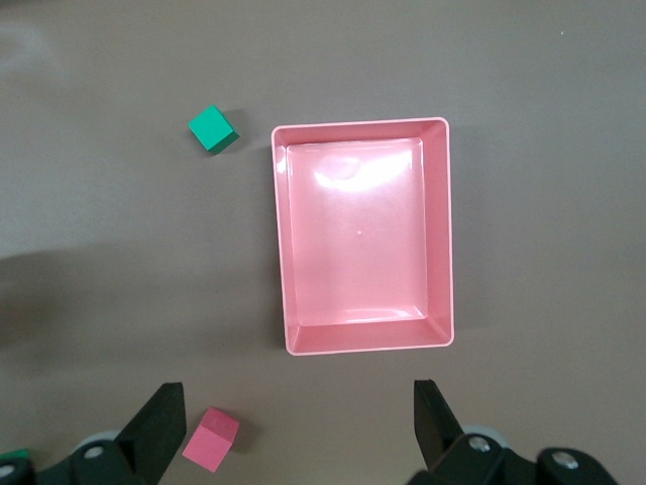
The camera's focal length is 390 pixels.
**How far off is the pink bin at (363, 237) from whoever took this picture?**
640 millimeters

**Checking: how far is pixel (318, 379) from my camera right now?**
669 millimeters

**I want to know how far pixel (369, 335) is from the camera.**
605 millimeters

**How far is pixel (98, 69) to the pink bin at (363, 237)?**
496 millimeters

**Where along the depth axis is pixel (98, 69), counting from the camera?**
607 millimeters

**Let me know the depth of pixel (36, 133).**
618 millimeters

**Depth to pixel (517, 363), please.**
667 millimeters

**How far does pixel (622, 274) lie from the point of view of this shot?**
649 millimeters

